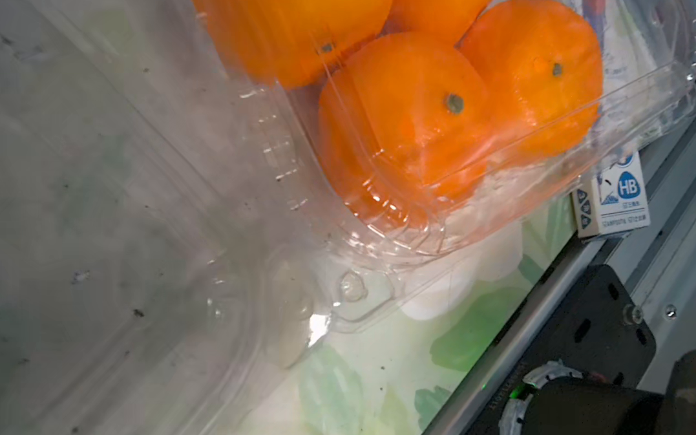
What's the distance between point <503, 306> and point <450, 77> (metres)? approx 0.126 metres
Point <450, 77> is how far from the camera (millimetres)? 161 millimetres or so.
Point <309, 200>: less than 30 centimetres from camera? yes
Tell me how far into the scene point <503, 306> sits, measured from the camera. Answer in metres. Looks like 0.230 metres.
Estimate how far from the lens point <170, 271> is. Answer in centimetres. Around 17.5 centimetres.
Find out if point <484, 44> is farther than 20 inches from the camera no
